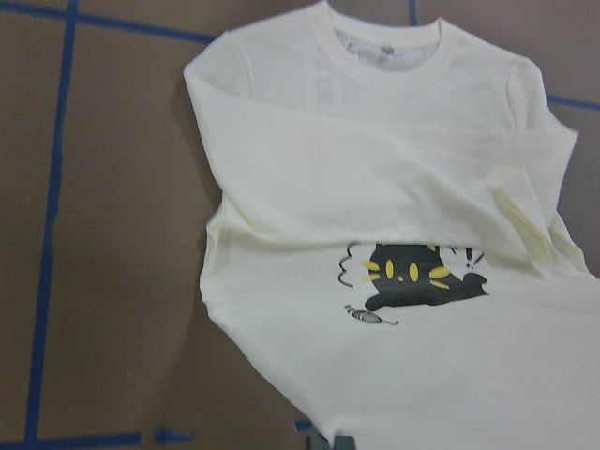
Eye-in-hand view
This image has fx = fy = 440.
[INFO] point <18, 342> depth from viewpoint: 38 cm
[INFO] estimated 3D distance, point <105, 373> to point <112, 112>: 26 cm
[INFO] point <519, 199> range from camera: 52 cm
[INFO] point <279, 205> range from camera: 45 cm
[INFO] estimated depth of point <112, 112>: 44 cm
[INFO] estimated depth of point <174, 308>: 43 cm
